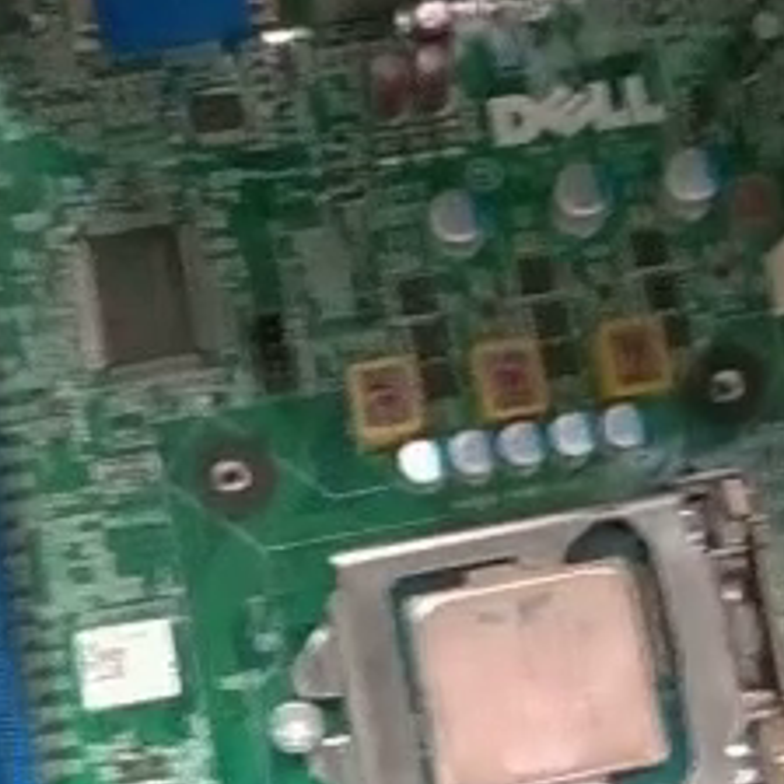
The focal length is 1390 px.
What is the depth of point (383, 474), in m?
0.204
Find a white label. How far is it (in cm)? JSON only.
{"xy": [127, 663], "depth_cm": 19.9}
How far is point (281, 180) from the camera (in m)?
0.208
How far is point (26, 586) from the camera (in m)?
0.200
